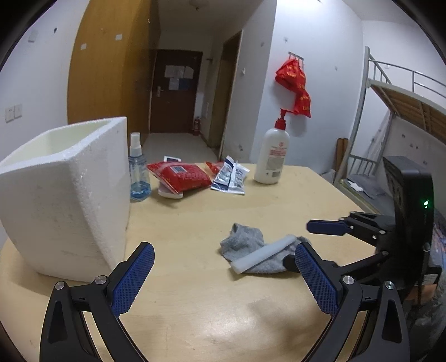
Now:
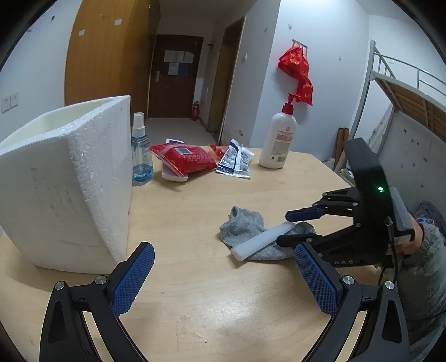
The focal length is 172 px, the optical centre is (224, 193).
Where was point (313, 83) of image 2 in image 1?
[310, 95]
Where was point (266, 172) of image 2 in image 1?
[261, 187]
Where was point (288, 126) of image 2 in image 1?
[281, 142]
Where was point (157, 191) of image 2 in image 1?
[154, 208]
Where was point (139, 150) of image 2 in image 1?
[136, 168]
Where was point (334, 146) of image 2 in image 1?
[334, 157]
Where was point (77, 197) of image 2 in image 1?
[78, 213]
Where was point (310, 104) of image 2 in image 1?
[308, 116]
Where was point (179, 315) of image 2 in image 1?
[170, 323]
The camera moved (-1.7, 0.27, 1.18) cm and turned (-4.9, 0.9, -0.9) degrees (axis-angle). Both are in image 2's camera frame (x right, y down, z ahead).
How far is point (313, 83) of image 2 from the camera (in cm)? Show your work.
In image 1: (310, 95)
Lens distortion: too large to triangulate
Estimated depth ~ 138.0 cm
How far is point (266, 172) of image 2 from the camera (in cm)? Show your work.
In image 1: (261, 187)
Lens distortion: small
Corrected for the turn = (261, 187) rotated by (4.9, -0.9, 0.9) degrees = (259, 173)
Disparity in x = 259 - 266 = -7 px, too small to triangulate
Estimated depth ~ 41.1 cm
